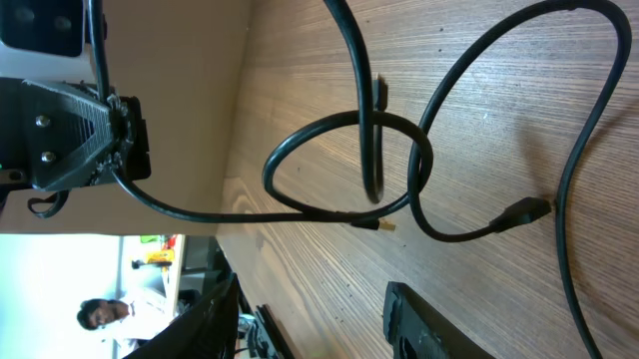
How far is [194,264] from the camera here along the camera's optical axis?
2388 mm

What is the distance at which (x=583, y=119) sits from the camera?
0.224 meters

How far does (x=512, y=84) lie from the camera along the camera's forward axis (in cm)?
26.5

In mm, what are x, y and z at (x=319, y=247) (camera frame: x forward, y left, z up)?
(501, -4, -107)

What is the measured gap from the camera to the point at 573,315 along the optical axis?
8.68 inches

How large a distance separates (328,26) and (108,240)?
7.274 feet

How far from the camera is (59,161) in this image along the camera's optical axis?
0.189 metres

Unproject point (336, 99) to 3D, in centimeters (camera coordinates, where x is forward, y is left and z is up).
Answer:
(47.7, -3.1, 11.7)

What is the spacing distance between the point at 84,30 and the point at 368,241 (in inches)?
13.47

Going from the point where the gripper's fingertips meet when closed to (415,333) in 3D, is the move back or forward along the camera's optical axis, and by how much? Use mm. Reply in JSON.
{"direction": "back", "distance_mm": 23}

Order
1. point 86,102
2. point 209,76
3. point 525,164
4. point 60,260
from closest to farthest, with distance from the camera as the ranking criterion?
point 86,102
point 525,164
point 209,76
point 60,260

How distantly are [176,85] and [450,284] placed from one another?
76.4 cm

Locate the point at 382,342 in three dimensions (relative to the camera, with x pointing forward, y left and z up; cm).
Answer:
(37.8, -7.8, -19.2)

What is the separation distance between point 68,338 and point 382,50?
9.162ft

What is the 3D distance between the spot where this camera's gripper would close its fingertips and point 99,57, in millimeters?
145

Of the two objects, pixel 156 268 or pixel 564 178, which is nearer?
pixel 564 178

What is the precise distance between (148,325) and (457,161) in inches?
99.73

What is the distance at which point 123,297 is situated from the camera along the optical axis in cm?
218.4

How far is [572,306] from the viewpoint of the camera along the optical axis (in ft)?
0.725

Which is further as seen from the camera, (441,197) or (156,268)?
(156,268)

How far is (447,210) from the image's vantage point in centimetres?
31.3

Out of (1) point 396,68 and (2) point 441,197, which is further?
(1) point 396,68

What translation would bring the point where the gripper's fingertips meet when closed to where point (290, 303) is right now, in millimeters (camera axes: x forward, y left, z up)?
(478, 46, -187)

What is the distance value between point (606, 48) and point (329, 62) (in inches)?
13.54

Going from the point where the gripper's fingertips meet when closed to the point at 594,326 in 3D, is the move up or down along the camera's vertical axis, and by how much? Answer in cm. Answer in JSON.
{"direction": "down", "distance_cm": 6.4}

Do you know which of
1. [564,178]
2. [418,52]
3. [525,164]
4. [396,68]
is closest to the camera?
[564,178]

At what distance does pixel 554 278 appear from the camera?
0.767ft
